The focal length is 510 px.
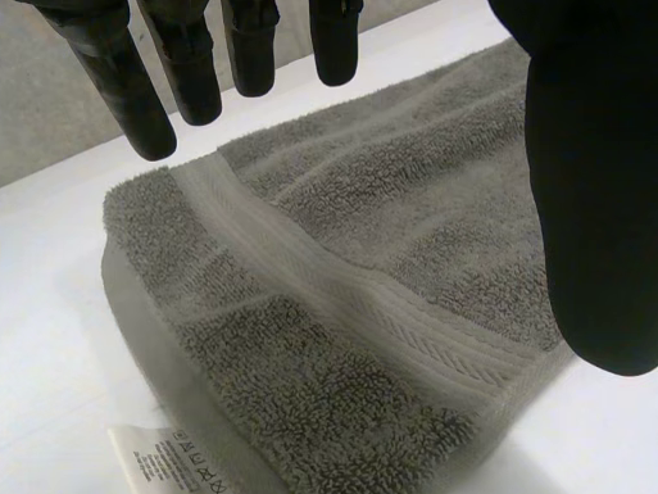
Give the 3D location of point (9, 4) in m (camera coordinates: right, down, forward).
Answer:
(-0.368, -0.280, 0.607)

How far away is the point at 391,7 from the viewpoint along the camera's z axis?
780mm

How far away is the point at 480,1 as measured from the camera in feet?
2.403

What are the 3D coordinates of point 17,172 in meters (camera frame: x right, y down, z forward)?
(-0.405, -0.096, 0.674)

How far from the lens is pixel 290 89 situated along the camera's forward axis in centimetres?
63.5

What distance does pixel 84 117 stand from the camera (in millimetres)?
681

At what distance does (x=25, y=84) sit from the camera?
64.1 centimetres

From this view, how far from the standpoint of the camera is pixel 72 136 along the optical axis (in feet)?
2.244

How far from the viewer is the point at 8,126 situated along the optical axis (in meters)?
0.651

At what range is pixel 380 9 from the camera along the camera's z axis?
30.54 inches

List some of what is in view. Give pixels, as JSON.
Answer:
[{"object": "white label", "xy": [171, 467]}]
